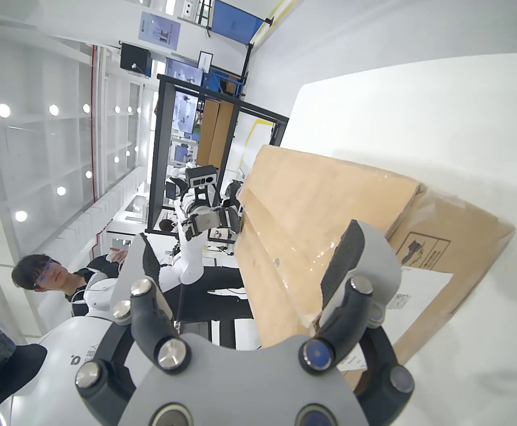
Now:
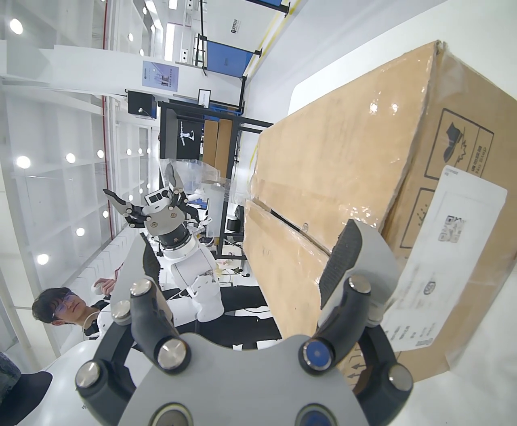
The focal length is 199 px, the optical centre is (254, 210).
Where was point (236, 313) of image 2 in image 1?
[217, 292]
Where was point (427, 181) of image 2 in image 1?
hidden
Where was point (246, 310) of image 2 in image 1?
[228, 289]
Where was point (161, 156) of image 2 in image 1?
[157, 129]
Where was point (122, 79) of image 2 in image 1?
[117, 30]
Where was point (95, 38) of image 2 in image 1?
out of view
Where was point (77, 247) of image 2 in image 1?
[57, 207]
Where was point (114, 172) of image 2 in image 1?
[100, 130]
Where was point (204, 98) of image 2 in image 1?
[204, 61]
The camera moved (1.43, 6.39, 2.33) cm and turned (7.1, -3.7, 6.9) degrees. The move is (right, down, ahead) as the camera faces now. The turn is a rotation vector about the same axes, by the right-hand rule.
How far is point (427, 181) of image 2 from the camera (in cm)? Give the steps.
Match in image 1: hidden, so can't triangulate
Depth ≈ 9.7 cm
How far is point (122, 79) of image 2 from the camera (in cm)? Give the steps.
Match in image 1: (117, 30)
Lens distortion: too large to triangulate
Depth ≈ 323.6 cm
